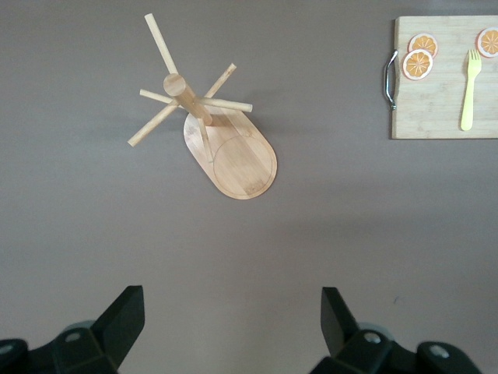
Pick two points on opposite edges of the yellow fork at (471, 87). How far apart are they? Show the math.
True span ≈ 15.5 cm
Edge pixels: (467, 130), (476, 51)
Span in the image = sqrt((476 - 467)^2 + (130 - 51)^2) = 80 px
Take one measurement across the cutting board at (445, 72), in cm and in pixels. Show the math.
True span ≈ 23.7 cm
Edge pixels: (445, 16), (445, 138)
Span in the image = 138 - 16 = 122 px
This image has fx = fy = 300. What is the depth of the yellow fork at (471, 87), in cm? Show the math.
Distance = focal length * true span / span in the image = 300 * 15.5 / 80 = 58.1 cm
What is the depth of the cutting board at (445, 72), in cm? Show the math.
Distance = focal length * true span / span in the image = 300 * 23.7 / 122 = 58.3 cm
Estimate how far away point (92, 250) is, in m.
0.631
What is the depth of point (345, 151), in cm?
62.7
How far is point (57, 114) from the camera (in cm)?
60.3
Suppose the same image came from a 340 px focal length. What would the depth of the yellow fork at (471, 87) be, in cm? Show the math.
Distance = focal length * true span / span in the image = 340 * 15.5 / 80 = 65.9 cm
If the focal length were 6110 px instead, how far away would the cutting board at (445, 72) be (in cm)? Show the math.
Distance = focal length * true span / span in the image = 6110 * 23.7 / 122 = 1186.9 cm
